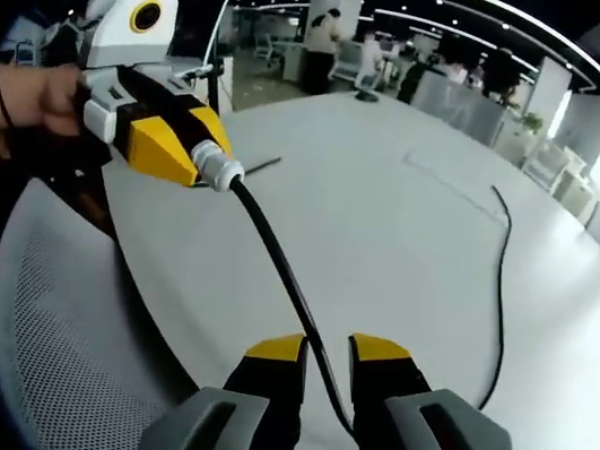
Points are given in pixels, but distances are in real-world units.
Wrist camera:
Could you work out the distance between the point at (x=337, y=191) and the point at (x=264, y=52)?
476.1 centimetres
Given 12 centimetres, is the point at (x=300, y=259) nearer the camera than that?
Nope
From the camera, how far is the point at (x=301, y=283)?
27.0 centimetres
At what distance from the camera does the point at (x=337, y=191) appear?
39.7 centimetres
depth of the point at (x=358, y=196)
39.6 centimetres
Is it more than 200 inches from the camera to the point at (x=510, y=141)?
Nope
